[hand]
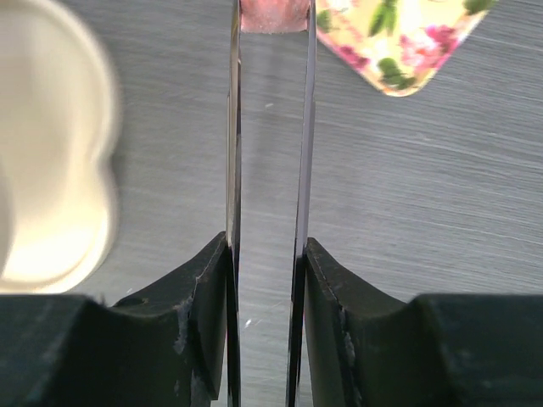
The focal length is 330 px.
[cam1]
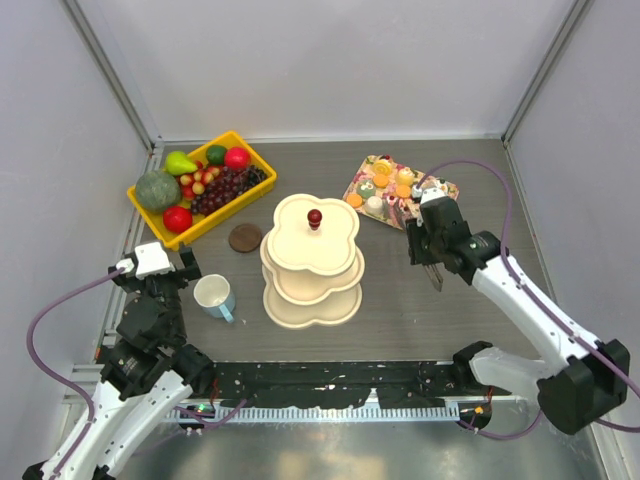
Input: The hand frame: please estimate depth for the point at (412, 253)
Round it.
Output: Roughly 29 centimetres.
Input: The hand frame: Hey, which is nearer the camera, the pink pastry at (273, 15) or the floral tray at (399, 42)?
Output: The pink pastry.
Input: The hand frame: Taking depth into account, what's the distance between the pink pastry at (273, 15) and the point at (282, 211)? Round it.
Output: Roughly 16 centimetres.
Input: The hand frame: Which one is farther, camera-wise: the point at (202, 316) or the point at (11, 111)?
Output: The point at (11, 111).
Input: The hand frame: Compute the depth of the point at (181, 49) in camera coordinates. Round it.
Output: Roughly 26 centimetres.
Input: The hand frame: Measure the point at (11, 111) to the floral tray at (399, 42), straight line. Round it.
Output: Roughly 32 centimetres.
